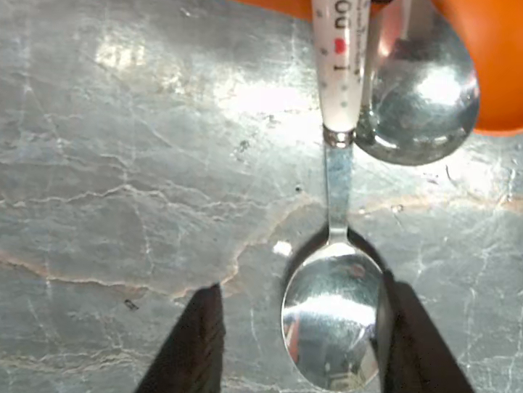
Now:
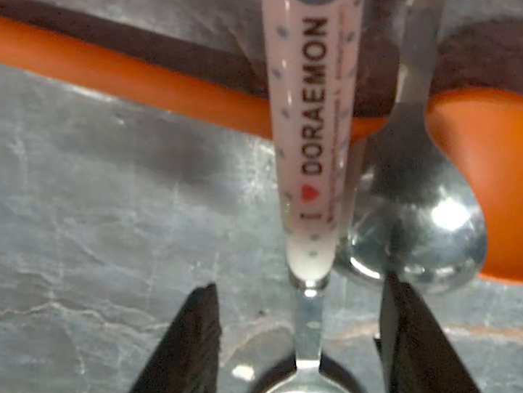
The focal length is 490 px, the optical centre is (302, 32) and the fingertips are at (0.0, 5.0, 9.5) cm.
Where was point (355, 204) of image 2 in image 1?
[375, 75]
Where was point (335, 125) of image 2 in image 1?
out of view
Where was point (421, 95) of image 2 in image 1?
out of view
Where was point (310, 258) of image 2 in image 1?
[341, 108]
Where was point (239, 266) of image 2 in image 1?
[279, 146]
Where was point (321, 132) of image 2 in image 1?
out of view
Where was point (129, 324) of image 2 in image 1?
[188, 203]
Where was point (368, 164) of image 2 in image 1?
[384, 39]
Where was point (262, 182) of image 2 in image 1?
[299, 66]
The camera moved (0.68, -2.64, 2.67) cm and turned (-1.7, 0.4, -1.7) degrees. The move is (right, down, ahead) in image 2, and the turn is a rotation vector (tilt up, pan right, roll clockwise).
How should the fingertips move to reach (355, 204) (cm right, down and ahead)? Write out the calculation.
In image 1: (375, 75)
Lens distortion: small
With the camera's turn undone = (375, 75) rotated by (1.7, -0.4, 1.7) degrees = (370, 62)
Parallax in y = 62 − 204 = -142 px
Pixels from centre = 62 − 32 = 30 px
Depth = (focal length × move down − pixels from centre × move ahead) ÷ parallax = (490 × (-2.64) − 30 × 2.67) ÷ (-142) = (-1293.6 − 80.1) ÷ (-142) = -1373.7 ÷ (-142) = 9.7 cm
Right of the camera ≈ 1.0 cm
Down from the camera ≈ 3.2 cm
From the fingertips = (right, down, depth) − fingertips = (1.0, 3.2, 9.7) − (0.0, 5.0, 9.5) = (1.0, -1.8, 0.2) cm
Between the fingers? maybe
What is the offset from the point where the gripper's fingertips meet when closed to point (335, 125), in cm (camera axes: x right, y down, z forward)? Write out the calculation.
In image 1: out of view, so can't triangulate
Depth ≈ 7.9 cm
Right of the camera = (x − centre x) × depth ÷ focal length = (335 − 302) × 7.9 ÷ 490 = 0.5 cm
Down from the camera = (y − centre y) × depth ÷ focal length = (125 − 32) × 7.9 ÷ 490 = 1.5 cm
From the fingertips = (right, down, depth) − fingertips = (0.5, 1.5, 7.9) − (0.0, 5.0, 9.5) = (0.5, -3.5, -1.6) cm
Between the fingers? no
